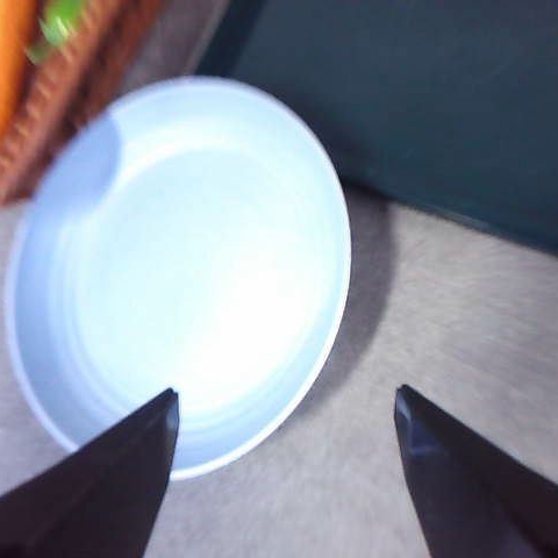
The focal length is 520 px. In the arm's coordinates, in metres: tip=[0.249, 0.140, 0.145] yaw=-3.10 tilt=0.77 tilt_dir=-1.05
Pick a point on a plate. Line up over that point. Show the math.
Plate: pixel (183, 266)
Where the gripper would land: (399, 420)
Offset right in the picture ~ -0.111 m
Offset up in the picture ~ 0.081 m
Picture right, in the arm's axes = (cos(yaw), sin(yaw)) = (cos(-3.10), sin(-3.10)) = (-0.999, -0.042)
Picture up, in the arm's axes = (-sin(yaw), cos(yaw)) = (0.042, -0.999)
Move = offset right * picture right + offset up * picture up = -0.111 * (-0.999, -0.042) + 0.081 * (0.042, -0.999) = (0.114, -0.076) m
New position = tip + move = (0.249, 0.140) + (0.114, -0.076) = (0.363, 0.064) m
Length of the move = sqrt(0.114**2 + (-0.076)**2) = 0.137 m
Lined up before moving (within 0.02 m)? 0.137 >= 0.02, so no
